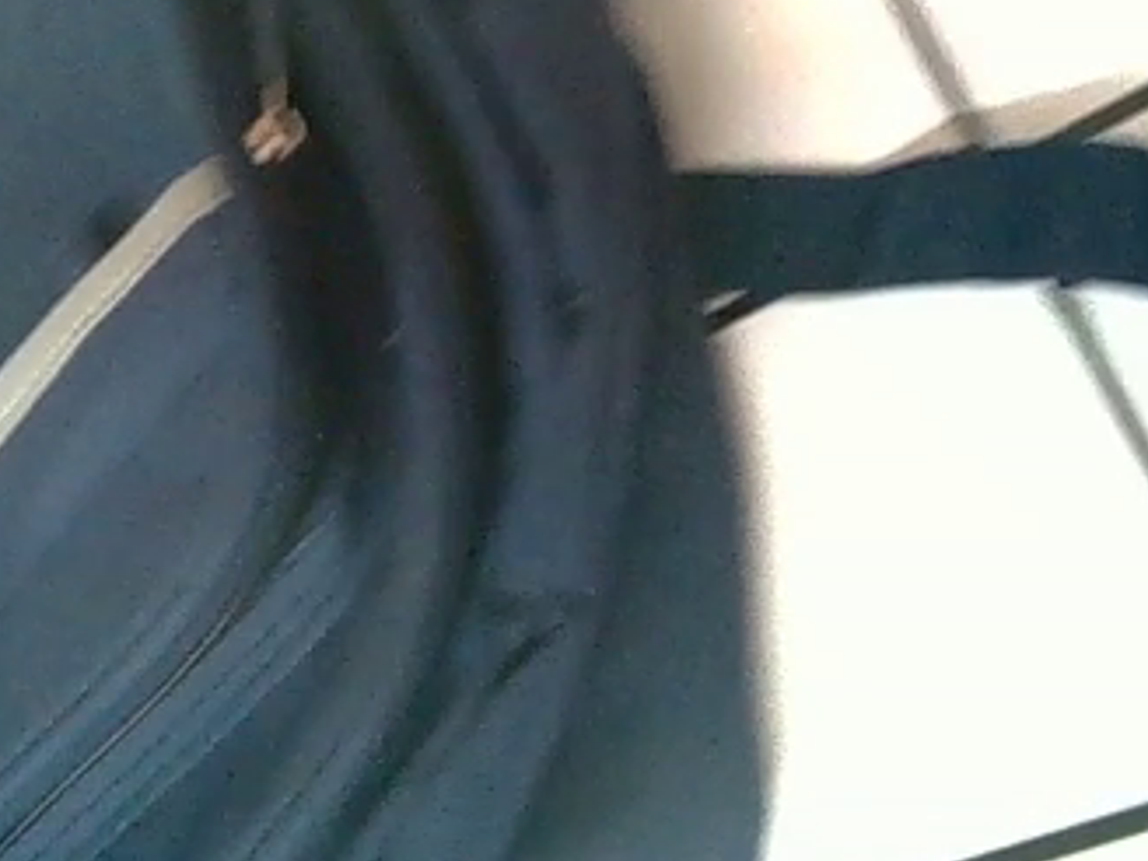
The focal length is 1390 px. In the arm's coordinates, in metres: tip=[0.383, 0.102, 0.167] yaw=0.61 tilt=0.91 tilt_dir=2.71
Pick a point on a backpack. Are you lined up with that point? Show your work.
Backpack: pixel (243, 491)
Going straight down, the gripper lands at: (1038, 689)
Gap right in the image ~ -0.089 m
Gap up in the image ~ 0.030 m
Image right, in the arm's axes = (cos(yaw), sin(yaw)) = (cos(0.61), sin(0.61)) = (0.820, 0.573)
Image up, in the arm's axes = (-sin(yaw), cos(yaw)) = (-0.573, 0.820)
Move = gap right * image right + gap up * image up = -0.089 * (0.820, 0.573) + 0.030 * (-0.573, 0.820) = (-0.090, -0.026) m
New position = tip + move = (0.383, 0.102) + (-0.090, -0.026) = (0.293, 0.076) m
Length of the move = sqrt((-0.090)**2 + (-0.026)**2) = 0.094 m
Lined up (within 0.02 m)? 0.094 >= 0.02, so no
